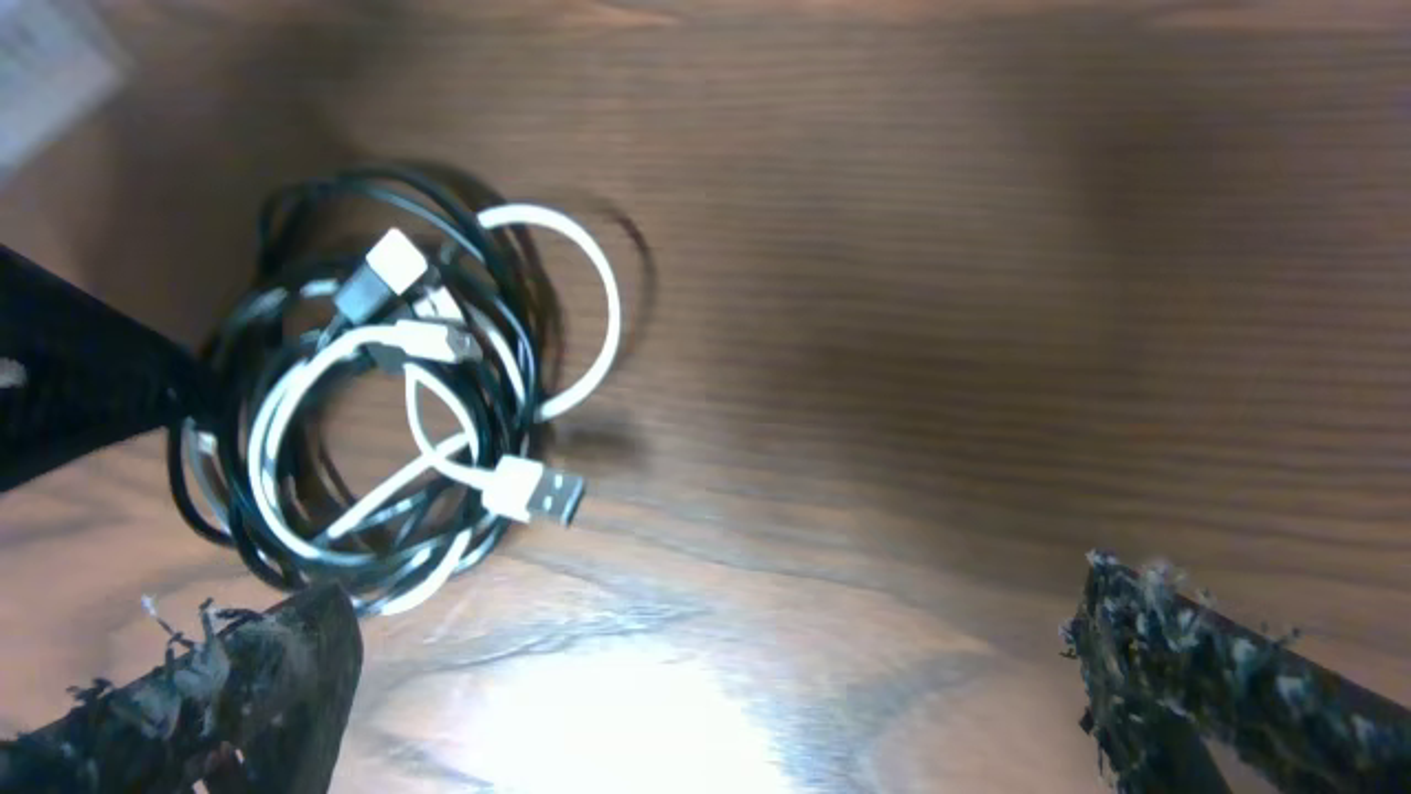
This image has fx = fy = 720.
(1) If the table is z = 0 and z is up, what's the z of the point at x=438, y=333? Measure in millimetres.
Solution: 20 millimeters
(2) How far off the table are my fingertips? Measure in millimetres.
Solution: 104 millimeters
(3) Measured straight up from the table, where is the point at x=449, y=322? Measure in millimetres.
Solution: 17 millimeters
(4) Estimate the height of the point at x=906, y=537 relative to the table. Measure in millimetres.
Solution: 0 millimeters
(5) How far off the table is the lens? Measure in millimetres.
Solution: 201 millimeters
